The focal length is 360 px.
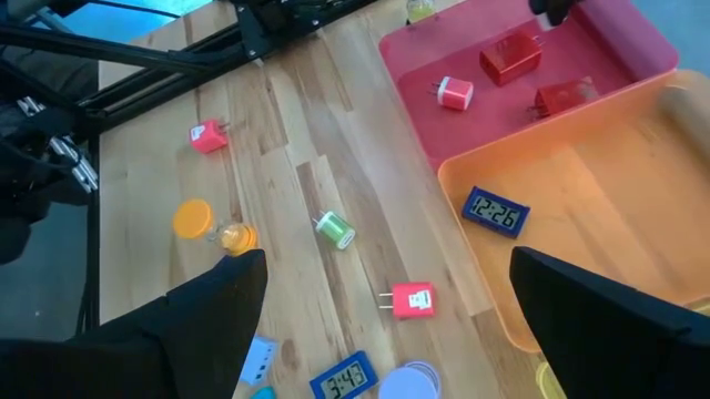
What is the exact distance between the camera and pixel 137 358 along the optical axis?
0.053 m

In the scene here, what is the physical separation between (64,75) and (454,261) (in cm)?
66.6

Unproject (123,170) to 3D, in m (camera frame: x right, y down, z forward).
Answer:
(-0.374, -0.046, 0.561)

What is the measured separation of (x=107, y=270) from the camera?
1.636 feet

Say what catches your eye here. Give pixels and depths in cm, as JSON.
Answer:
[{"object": "orange tray", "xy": [577, 188], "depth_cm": 37.8}]

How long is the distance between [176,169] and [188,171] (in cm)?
2.2

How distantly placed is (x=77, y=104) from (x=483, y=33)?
2.040 ft

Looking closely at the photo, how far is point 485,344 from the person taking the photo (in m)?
0.349

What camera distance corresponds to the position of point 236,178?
49.8 centimetres

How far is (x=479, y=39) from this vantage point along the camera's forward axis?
473 mm

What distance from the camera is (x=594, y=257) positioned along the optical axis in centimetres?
35.1

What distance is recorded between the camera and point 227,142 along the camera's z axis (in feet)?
1.728

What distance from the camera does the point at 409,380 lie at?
26.5cm

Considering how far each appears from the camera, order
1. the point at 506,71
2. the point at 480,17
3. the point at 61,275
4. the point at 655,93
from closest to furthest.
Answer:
the point at 655,93, the point at 506,71, the point at 480,17, the point at 61,275

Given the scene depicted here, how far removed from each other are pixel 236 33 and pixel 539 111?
0.480m

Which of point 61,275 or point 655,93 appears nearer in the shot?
point 655,93

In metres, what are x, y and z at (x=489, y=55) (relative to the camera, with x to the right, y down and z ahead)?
(0.155, -0.173, 0.432)

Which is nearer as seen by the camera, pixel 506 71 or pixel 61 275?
pixel 506 71
